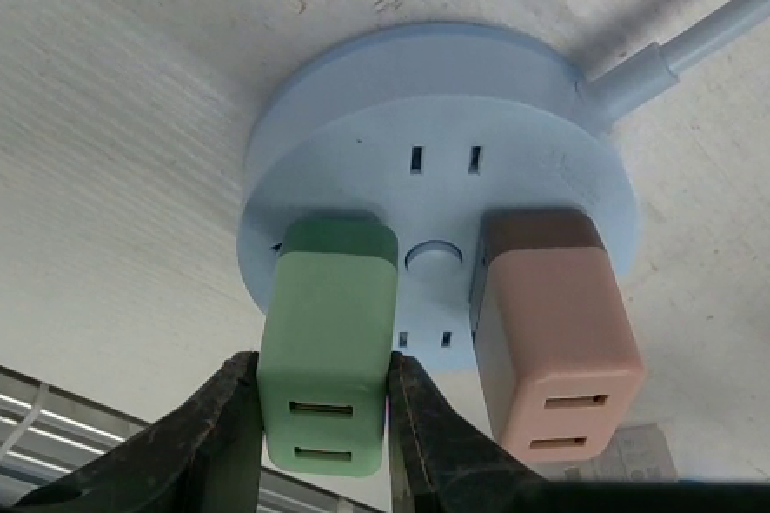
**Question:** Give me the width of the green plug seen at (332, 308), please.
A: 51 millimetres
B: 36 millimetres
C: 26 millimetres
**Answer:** C

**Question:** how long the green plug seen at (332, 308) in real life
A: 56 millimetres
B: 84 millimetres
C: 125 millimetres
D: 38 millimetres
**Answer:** A

